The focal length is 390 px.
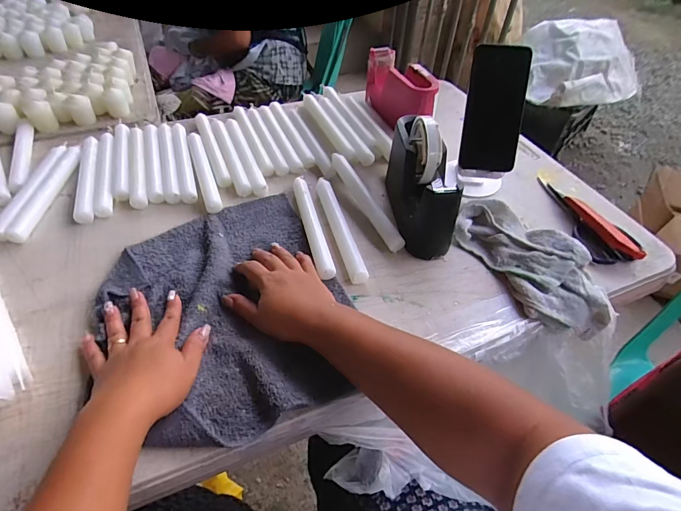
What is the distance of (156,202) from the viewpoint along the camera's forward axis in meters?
0.558

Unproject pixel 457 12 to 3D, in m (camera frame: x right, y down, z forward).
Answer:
(0.532, -1.105, 1.788)

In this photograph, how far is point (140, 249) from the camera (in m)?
0.491

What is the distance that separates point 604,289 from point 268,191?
0.462 m

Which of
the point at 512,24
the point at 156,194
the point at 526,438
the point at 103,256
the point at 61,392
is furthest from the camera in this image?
the point at 512,24

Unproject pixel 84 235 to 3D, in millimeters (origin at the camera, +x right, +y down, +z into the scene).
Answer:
(-336, -26, 515)

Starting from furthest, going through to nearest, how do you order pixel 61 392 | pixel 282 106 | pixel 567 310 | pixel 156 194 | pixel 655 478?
pixel 282 106 → pixel 156 194 → pixel 567 310 → pixel 61 392 → pixel 655 478

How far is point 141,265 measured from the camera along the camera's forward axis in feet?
1.550

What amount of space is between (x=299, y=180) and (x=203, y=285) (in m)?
0.228

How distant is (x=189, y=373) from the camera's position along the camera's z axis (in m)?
0.364

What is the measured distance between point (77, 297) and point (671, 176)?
74.15 inches

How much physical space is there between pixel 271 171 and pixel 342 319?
1.085ft

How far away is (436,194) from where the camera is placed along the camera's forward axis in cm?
44.3

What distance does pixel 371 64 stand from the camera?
72.6 centimetres

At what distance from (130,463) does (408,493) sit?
288mm

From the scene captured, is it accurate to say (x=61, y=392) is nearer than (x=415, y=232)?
Yes

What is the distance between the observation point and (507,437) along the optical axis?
0.921ft

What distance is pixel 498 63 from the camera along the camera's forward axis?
525 mm

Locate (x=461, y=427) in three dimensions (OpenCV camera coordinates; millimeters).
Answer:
(92, 131, 298)

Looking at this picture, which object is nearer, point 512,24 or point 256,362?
point 256,362

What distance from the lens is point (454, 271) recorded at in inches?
19.49

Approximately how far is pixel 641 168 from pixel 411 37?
4.500 feet

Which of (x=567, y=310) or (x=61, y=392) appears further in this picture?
(x=567, y=310)
